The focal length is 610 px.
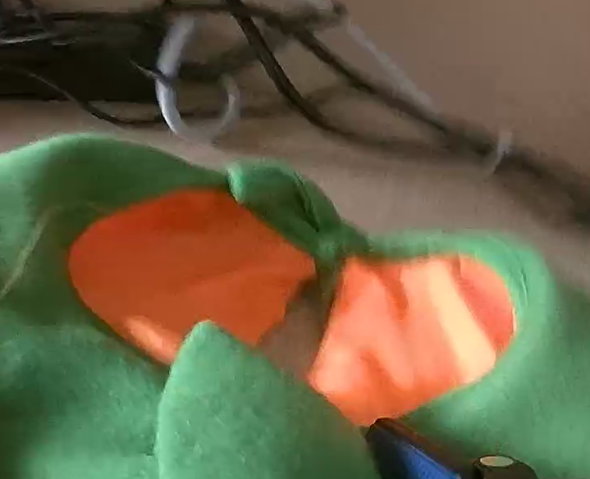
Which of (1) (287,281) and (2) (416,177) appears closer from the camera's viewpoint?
(1) (287,281)

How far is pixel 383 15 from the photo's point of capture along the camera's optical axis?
0.336 m

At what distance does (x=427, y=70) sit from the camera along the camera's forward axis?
0.345 meters

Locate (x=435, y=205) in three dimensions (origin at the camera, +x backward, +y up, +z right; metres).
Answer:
(-0.305, 0.018, 0.072)

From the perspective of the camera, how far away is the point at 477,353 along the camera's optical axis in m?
0.144

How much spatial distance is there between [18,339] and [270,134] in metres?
0.236

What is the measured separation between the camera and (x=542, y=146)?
35.1cm

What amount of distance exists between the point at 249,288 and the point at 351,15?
22.5 cm

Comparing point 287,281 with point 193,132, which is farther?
point 193,132

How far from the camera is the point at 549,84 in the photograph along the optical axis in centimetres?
33.3

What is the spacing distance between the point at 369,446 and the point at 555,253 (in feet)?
0.701

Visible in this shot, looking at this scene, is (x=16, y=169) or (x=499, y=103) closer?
(x=16, y=169)

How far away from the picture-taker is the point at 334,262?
0.603 ft

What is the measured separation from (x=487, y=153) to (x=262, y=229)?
204 millimetres

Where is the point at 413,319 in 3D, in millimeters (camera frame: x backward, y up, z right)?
(-160, -21, 32)

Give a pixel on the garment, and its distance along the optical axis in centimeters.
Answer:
(71,380), 12.1 centimeters

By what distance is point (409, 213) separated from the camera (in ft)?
0.959

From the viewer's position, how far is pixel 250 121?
0.351 metres
